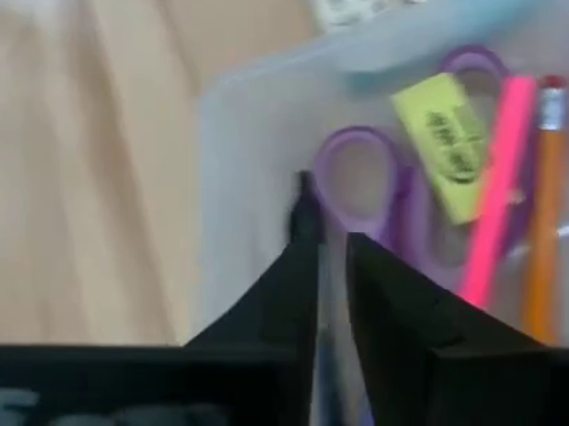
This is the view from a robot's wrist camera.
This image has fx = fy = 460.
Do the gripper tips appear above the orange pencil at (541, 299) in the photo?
yes
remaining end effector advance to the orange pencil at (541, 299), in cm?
1.5 centimeters
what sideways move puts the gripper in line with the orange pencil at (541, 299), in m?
0.063 meters right
